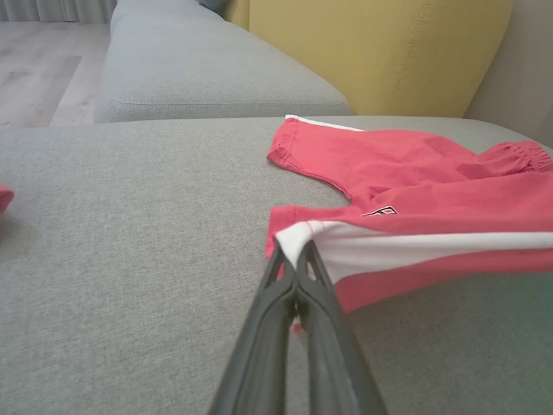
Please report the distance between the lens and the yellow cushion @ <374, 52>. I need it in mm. 663 millimetres.
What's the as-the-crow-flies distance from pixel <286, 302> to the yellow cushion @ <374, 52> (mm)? 744 millimetres.
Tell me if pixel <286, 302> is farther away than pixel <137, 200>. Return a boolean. False
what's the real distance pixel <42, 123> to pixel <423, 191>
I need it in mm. 1399 millimetres.
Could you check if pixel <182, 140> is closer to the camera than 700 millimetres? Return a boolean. True
